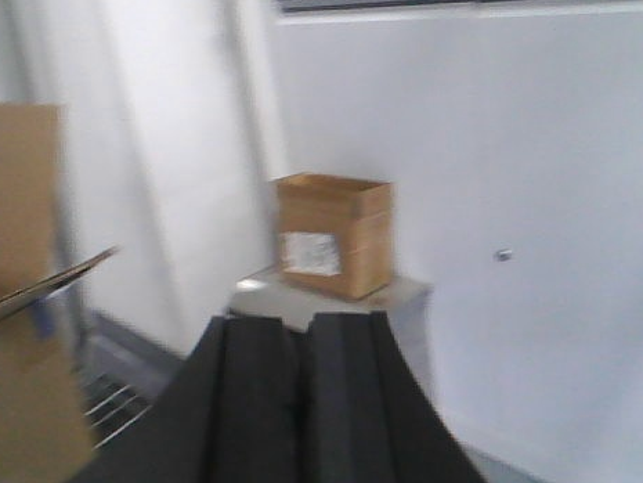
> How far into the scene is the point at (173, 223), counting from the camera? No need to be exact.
About 1475 mm.
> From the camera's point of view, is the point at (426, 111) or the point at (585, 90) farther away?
The point at (426, 111) sits farther back.
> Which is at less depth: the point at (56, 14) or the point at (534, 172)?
Looks like the point at (534, 172).
